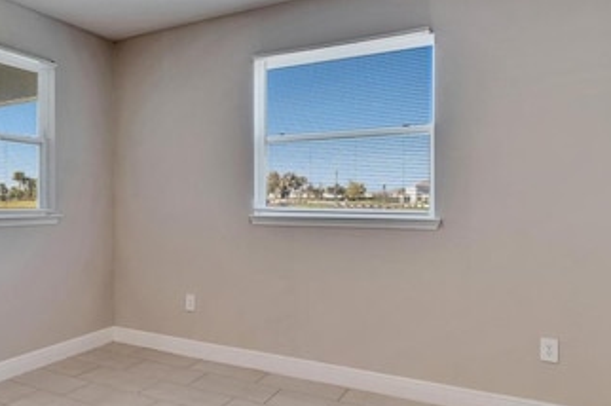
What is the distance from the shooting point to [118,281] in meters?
4.14

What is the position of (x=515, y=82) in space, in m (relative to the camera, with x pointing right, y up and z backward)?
(1.06, 0.63, -3.05)

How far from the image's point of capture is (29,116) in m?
3.43

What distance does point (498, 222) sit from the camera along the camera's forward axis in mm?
3105

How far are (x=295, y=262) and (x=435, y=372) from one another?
1.02m

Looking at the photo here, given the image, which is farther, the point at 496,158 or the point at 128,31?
the point at 128,31

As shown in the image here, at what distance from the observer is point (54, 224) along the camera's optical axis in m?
3.55

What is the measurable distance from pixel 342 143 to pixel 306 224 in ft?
1.86

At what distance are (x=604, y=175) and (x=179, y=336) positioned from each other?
9.17ft

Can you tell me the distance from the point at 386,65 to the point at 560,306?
5.27ft

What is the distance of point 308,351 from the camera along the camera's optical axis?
354 centimetres

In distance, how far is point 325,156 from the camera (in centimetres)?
356

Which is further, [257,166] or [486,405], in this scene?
[257,166]

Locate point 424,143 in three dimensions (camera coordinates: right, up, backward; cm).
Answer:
(66, 35, -331)

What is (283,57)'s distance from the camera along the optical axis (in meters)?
3.62

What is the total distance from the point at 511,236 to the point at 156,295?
244 cm

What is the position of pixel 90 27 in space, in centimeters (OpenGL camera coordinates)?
(-162, 132, -377)

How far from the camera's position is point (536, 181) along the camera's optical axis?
3.03 metres

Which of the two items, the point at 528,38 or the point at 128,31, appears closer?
the point at 528,38

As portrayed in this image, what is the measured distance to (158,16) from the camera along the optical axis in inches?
143

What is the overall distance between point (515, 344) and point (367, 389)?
0.86 m
